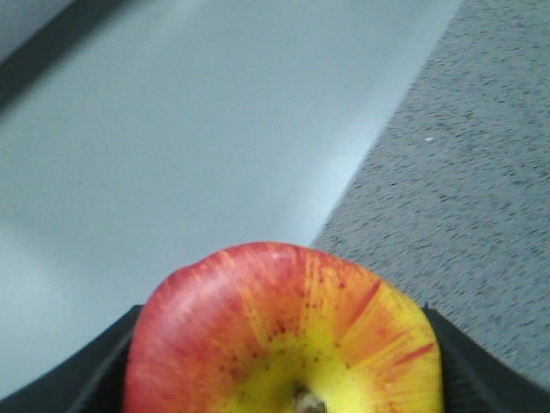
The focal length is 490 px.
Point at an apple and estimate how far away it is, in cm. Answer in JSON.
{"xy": [280, 359], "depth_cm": 9.3}
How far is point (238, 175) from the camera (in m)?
1.372
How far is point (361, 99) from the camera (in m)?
1.497
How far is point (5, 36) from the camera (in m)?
1.578
